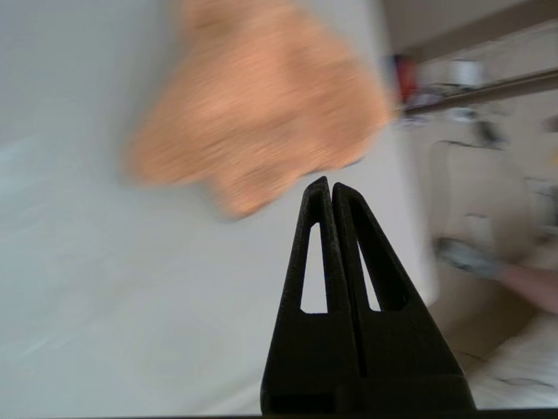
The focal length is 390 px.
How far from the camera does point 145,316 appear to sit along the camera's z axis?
0.266m

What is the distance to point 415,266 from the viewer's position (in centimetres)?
34.6

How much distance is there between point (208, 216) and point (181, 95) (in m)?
0.084

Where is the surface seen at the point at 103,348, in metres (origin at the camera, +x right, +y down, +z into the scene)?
(-0.114, 0.090, 0.256)

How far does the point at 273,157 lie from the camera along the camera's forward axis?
0.875 ft

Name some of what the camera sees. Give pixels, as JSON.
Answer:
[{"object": "towel", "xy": [256, 94]}]

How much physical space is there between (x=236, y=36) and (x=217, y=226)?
0.127 m

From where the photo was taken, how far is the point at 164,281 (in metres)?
0.268

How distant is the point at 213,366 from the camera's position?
28.9 centimetres

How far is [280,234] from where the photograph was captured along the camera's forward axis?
298 millimetres

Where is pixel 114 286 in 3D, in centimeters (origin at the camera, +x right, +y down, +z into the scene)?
(-10.6, 5.0, 25.6)

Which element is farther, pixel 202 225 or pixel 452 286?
pixel 452 286

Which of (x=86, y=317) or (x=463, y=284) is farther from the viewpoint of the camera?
(x=463, y=284)

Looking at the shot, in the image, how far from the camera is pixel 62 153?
236 millimetres

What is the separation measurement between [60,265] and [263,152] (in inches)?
5.66

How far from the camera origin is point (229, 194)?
0.882 feet

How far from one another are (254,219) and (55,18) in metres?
0.170
